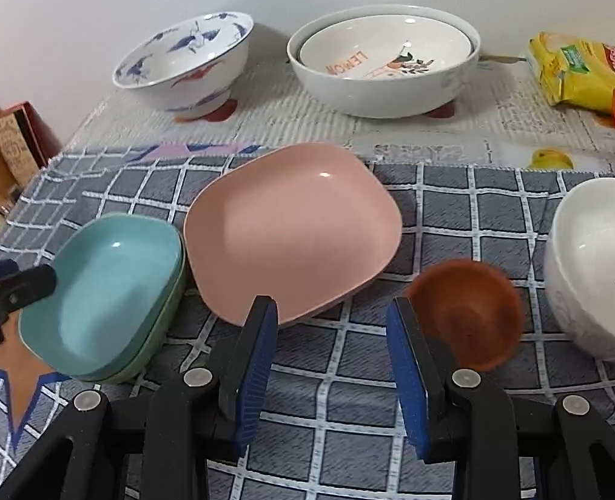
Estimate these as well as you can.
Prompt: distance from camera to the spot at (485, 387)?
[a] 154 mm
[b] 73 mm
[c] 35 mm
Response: b

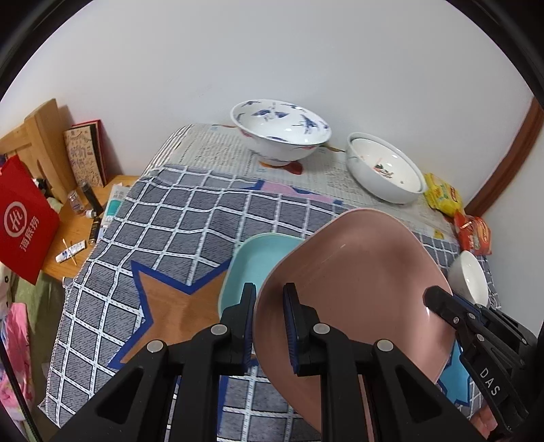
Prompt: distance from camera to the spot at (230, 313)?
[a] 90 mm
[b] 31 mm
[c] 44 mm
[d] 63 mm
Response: a

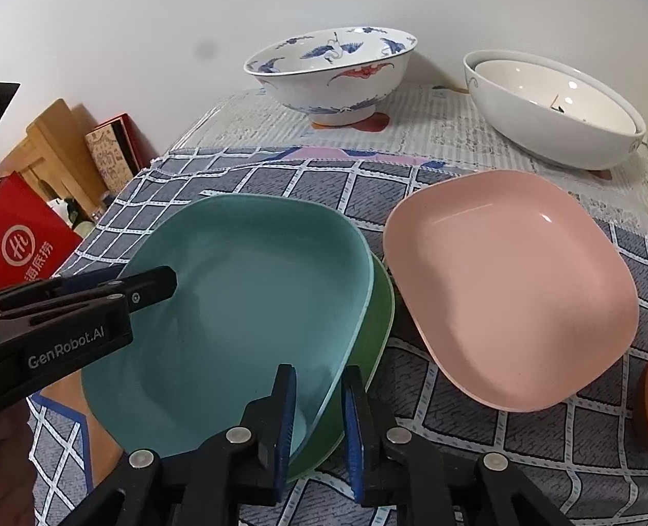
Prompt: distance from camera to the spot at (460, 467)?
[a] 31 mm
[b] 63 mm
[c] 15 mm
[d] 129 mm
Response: b

